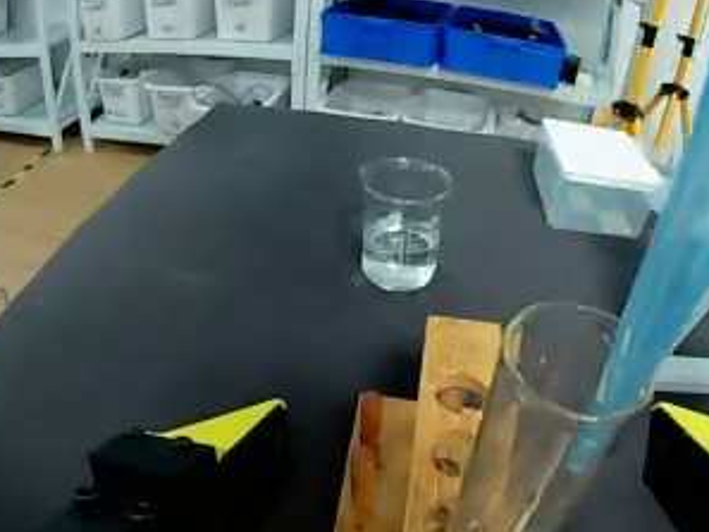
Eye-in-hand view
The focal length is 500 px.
The range from the camera to the spot at pixel (x=182, y=103) is 192.2 cm.
The spot at pixel (x=101, y=25) has a depth from the camera of 180.6 cm.
Looking through the camera, the spot at pixel (x=600, y=53) is about 190.6 cm away.
Of the spot at pixel (x=407, y=437) and the spot at pixel (x=196, y=213), nearest the camera position is the spot at pixel (x=407, y=437).
In this image, the depth of the spot at pixel (x=540, y=149) is roughly 50.7 cm.
Judging by eye, the spot at pixel (x=416, y=230) is 35.0 cm from the camera.
